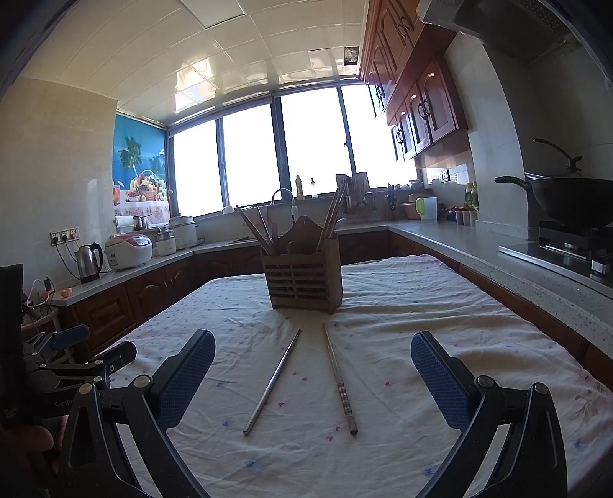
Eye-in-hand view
how far away is the point at (187, 301) from the camera in this shot
Answer in inches. -> around 23.9 in
How far is the point at (331, 359) from where the picture was taken, in inches? -> around 11.4 in
Any idea how far the point at (331, 359) is from the point at (187, 301), in inches? -> around 19.6 in
distance from camera to the point at (304, 198), in inches? -> around 79.5 in
What depth would a depth sensor at the camera report for the point at (194, 292), in inches? -> around 27.6 in
Could you figure out which of the point at (238, 136) and the point at (446, 117) is farther away? -> the point at (238, 136)
